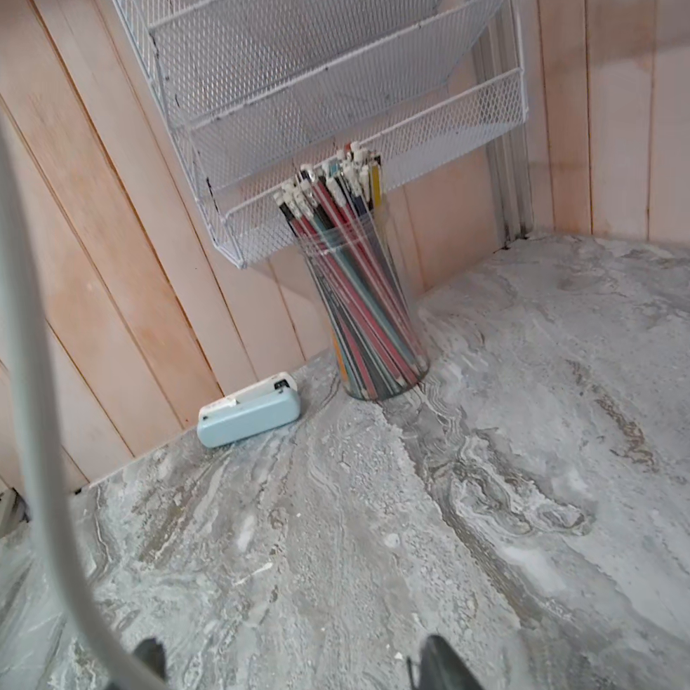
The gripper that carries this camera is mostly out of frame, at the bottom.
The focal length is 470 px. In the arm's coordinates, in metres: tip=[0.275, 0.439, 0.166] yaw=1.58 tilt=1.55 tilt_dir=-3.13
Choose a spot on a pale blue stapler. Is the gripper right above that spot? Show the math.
Pale blue stapler: pixel (250, 418)
Spot straight below the gripper: (283, 662)
Gap right in the image ≈ -0.080 m
Gap up in the image ≈ 0.326 m
Image right, in the arm's axes = (cos(yaw), sin(yaw)) = (cos(1.58), sin(1.58)) = (-0.009, 1.000)
Image up, in the arm's axes = (-sin(yaw), cos(yaw)) = (-1.000, -0.009)
Move = gap right · image right + gap up · image up = -0.080 · (-0.009, 1.000) + 0.326 · (-1.000, -0.009) = (-0.325, -0.083) m
Goal = tip + move = (0.275, 0.439) + (-0.325, -0.083) = (-0.050, 0.356) m
Distance to move = √((-0.325)² + (-0.083)²) = 0.335 m
Lined up (within 0.02 m)? 0.335 ≥ 0.02, so no
